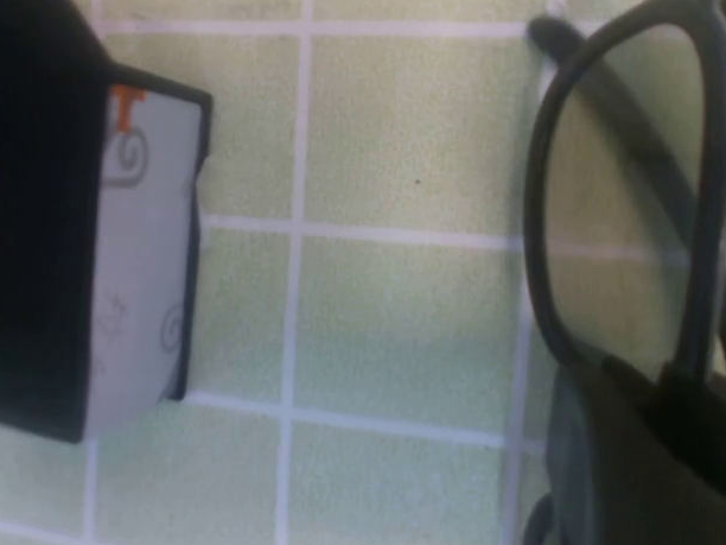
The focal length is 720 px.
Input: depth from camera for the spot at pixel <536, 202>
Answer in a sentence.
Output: The spot at pixel <536, 202> lies at roughly 0.146 m from the camera.
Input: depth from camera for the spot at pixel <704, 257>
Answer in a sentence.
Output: The spot at pixel <704, 257> lies at roughly 0.121 m from the camera.
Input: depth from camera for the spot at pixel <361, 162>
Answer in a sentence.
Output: The spot at pixel <361, 162> lies at roughly 0.159 m from the camera.
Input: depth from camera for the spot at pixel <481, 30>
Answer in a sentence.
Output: The spot at pixel <481, 30> lies at roughly 0.150 m from the camera.
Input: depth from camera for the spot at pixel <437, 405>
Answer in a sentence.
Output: The spot at pixel <437, 405> lies at roughly 0.158 m from the camera.
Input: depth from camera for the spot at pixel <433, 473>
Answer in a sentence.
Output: The spot at pixel <433, 473> lies at roughly 0.160 m from the camera.
